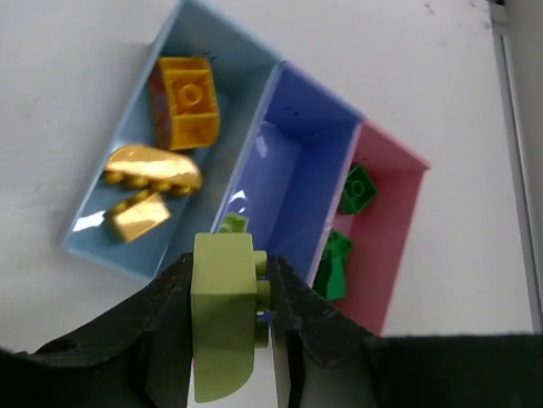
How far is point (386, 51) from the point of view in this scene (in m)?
0.445

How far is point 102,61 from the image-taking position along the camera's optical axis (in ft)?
0.987

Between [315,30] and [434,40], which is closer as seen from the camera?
[315,30]

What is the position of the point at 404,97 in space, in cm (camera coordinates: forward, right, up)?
(45.2, 13.5, 10.8)

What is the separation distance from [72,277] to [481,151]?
17.65 inches

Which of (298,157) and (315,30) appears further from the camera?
(315,30)

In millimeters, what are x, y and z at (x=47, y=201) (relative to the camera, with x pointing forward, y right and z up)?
(274, -146, 1)

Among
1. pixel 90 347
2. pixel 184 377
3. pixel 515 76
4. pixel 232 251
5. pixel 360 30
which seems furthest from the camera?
pixel 515 76

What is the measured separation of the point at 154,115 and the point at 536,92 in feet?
1.696

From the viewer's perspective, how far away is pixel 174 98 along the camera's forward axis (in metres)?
0.285

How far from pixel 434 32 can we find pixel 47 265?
44.8cm

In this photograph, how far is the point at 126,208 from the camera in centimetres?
26.8

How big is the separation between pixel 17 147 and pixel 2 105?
2.8 cm

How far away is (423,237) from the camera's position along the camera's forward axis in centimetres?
44.6

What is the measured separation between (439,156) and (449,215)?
0.063m

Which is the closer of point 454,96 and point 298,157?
point 298,157

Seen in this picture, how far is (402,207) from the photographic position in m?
0.352

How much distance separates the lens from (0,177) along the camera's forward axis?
26.2 cm

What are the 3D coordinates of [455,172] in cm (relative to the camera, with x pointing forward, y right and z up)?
(48.1, 19.9, 3.3)

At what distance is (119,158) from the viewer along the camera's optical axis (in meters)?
0.265

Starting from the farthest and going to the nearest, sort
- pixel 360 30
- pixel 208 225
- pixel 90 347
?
pixel 360 30, pixel 208 225, pixel 90 347

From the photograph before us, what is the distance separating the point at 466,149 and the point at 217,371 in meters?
0.443

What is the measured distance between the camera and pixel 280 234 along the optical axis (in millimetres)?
340
